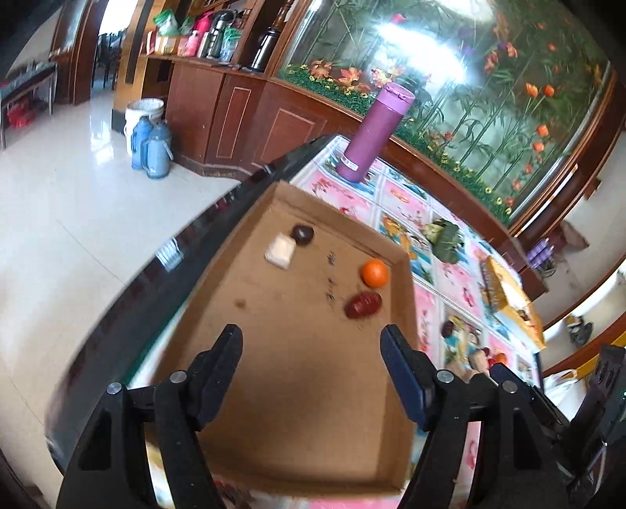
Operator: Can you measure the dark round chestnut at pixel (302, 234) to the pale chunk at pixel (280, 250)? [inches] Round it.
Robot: 2 inches
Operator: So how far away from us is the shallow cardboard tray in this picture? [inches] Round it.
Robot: 7 inches
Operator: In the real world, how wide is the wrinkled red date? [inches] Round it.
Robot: 1 inch
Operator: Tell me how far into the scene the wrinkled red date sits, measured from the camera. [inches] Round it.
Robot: 10 inches
